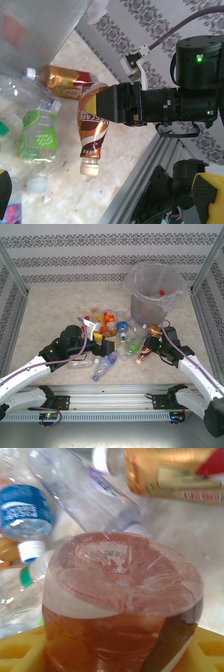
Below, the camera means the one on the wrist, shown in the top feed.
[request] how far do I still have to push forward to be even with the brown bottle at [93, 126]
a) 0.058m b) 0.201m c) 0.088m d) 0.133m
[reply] b)
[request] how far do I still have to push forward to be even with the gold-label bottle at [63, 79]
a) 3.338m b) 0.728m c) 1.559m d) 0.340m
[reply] d)
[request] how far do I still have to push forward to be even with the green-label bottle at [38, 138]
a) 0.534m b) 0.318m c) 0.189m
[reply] c)
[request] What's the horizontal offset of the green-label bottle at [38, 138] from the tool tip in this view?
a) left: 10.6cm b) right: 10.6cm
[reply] a)
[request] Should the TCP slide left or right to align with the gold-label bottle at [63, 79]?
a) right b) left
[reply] b)
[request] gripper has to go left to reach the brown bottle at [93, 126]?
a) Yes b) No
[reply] a)
